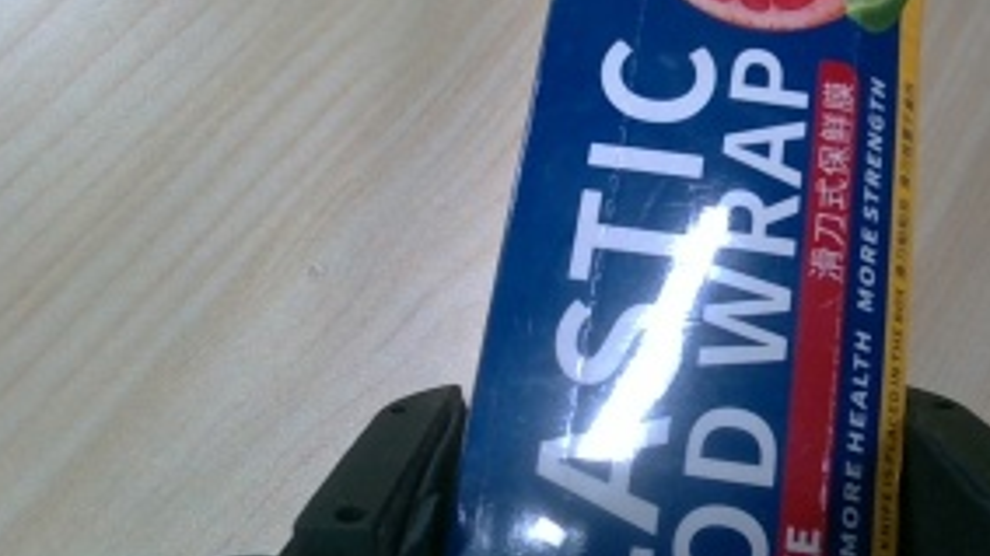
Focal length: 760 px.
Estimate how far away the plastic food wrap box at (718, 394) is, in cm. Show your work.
Physical size: about 4.6 cm
Endpoints: (478, 382), (901, 404)
Size in pixels = sqrt((901 - 478)^2 + (404 - 382)^2) = 424 px
Distance = focal length * physical size / size in pixels = 760 * 4.6 / 424 = 8.2 cm
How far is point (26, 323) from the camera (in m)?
0.131
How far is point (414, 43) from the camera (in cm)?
15.0
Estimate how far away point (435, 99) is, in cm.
14.8
